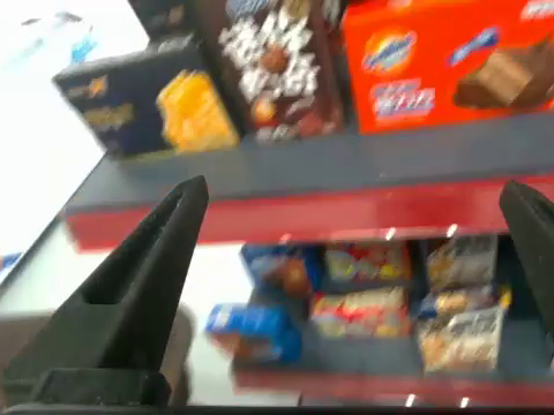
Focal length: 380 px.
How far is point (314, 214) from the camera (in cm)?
32.1
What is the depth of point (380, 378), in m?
0.62
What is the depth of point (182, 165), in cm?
38.7
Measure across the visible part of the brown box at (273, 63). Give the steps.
Physical size ≈ 9.7 cm
Endpoints: (220, 74), (329, 53)
Size in pixels = √((329 − 220)² + (74 − 53)²) = 111 px
